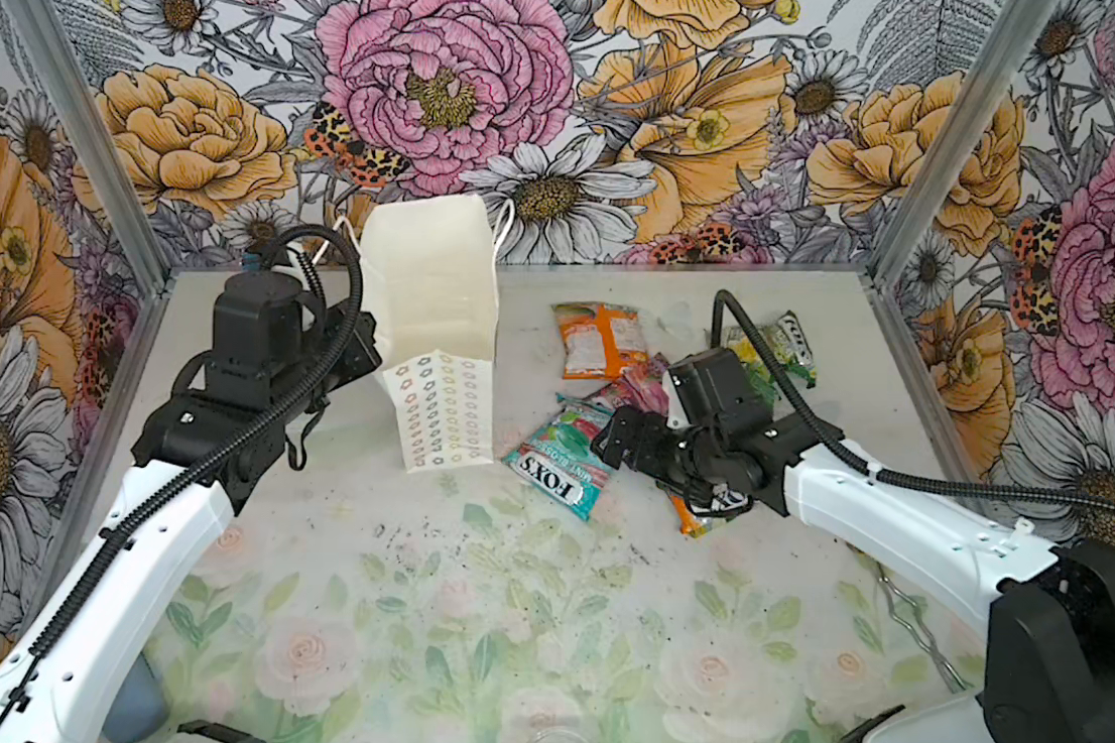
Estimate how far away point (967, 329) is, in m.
1.082
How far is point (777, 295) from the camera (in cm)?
123.4
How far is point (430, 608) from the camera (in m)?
0.892
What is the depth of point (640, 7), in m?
0.950
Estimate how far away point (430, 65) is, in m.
1.002
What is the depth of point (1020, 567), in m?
0.470
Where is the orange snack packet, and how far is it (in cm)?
(599, 339), 110.8 cm
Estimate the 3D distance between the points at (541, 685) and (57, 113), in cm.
93.4
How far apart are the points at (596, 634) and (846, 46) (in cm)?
80.0
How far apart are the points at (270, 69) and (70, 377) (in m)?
0.497
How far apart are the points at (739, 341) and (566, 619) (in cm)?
47.1
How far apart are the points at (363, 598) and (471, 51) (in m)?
0.692
